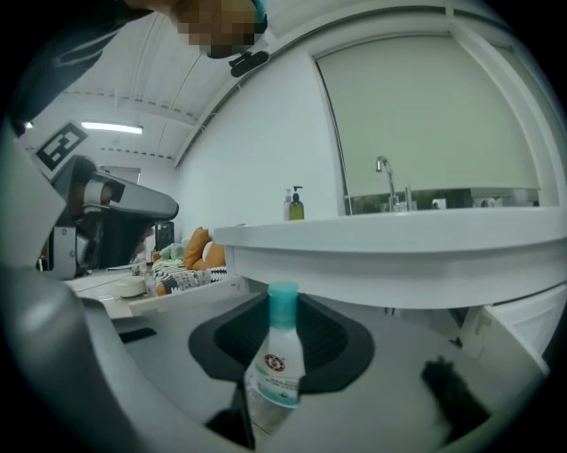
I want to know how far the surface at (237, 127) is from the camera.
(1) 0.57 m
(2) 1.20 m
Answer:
2
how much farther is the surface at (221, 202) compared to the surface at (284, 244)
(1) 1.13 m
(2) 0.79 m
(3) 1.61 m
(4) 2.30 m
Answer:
1
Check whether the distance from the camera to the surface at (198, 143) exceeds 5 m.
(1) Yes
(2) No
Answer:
2
